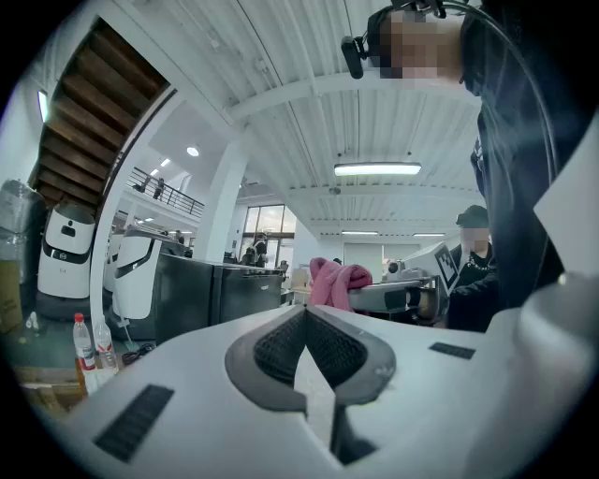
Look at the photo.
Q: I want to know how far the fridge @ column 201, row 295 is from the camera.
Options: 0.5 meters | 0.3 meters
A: 0.3 meters
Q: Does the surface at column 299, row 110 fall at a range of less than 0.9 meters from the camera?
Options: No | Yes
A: No
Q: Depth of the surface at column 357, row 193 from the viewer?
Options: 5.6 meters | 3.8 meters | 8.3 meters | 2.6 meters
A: 2.6 meters
